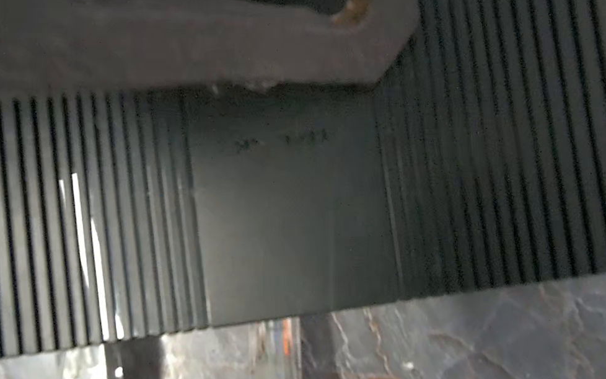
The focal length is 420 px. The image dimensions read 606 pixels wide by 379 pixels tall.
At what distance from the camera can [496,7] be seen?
94mm

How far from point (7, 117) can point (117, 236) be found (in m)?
0.03

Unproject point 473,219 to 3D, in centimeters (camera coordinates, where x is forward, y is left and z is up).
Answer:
(8.8, -3.4, -0.6)

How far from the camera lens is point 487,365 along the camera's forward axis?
0.11m

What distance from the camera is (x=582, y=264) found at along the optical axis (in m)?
0.09

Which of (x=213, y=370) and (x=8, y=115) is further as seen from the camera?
(x=213, y=370)

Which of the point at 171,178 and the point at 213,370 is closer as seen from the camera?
the point at 171,178

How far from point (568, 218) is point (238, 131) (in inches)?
2.72

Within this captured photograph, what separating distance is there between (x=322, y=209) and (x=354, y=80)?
2.4 cm

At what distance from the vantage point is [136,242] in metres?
0.08

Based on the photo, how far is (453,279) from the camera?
8.6cm

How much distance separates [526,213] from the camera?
0.09 metres

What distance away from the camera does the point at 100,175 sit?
85mm

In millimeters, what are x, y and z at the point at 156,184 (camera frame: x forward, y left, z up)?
(85, 31, 1)

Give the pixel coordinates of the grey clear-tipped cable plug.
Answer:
(274, 375)

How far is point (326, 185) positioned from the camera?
87 millimetres

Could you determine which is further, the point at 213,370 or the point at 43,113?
the point at 213,370

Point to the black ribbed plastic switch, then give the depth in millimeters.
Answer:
(287, 206), 86 millimeters
